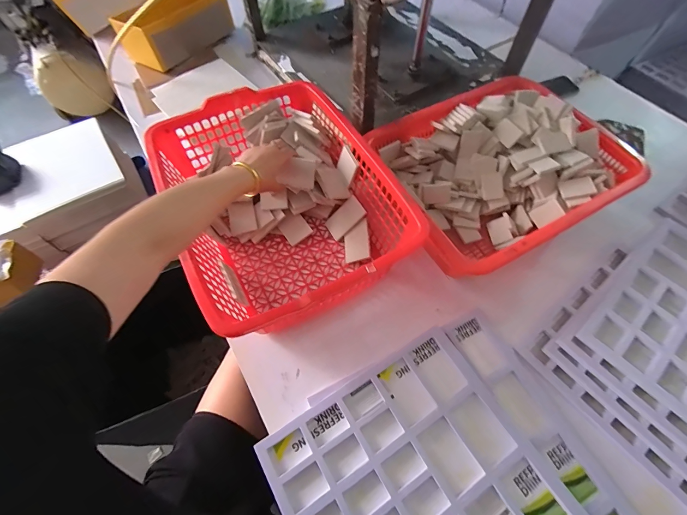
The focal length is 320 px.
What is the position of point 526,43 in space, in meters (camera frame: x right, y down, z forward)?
(0.434, -0.508, 0.759)

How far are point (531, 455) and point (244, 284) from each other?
55.5 centimetres

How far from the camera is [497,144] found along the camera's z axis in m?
0.67

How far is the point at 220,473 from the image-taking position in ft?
1.61

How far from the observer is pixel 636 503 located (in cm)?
45.1

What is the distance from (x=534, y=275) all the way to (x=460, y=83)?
51.7cm

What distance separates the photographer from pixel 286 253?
666 millimetres

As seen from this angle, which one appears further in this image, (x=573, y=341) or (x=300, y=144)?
(x=300, y=144)

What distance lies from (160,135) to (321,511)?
2.283 feet

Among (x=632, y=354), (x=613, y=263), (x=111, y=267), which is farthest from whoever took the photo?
(x=613, y=263)

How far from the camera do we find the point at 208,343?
3.916 ft

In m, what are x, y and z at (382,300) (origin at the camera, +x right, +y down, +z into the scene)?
(0.073, 0.082, 0.604)

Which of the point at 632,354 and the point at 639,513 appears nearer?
the point at 639,513

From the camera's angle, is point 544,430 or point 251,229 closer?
point 544,430

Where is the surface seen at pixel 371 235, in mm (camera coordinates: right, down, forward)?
(58, -46, 664)

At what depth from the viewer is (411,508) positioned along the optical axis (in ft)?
1.44

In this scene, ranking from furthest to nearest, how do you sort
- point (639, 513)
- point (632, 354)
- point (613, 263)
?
point (613, 263) > point (632, 354) > point (639, 513)

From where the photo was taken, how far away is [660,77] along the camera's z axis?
3.947 ft

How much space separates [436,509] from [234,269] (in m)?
0.51

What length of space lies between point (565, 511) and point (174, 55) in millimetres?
1349

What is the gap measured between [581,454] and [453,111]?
25.52 inches

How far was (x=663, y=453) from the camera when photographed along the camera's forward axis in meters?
0.47

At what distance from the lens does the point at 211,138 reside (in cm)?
67.9
